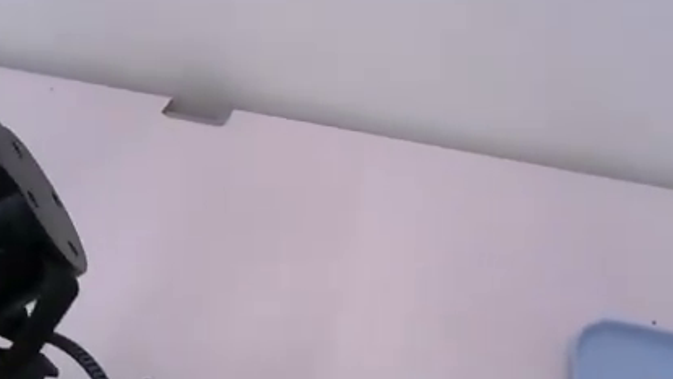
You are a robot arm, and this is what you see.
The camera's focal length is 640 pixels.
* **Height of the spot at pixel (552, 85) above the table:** 7.3 centimetres
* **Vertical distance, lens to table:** 36.5 centimetres
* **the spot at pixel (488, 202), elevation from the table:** 0.0 centimetres
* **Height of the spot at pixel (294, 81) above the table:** 2.8 centimetres
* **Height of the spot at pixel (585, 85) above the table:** 7.8 centimetres
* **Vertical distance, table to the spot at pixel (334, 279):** 0.0 centimetres
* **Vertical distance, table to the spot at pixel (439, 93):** 4.4 centimetres
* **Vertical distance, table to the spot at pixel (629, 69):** 9.9 centimetres
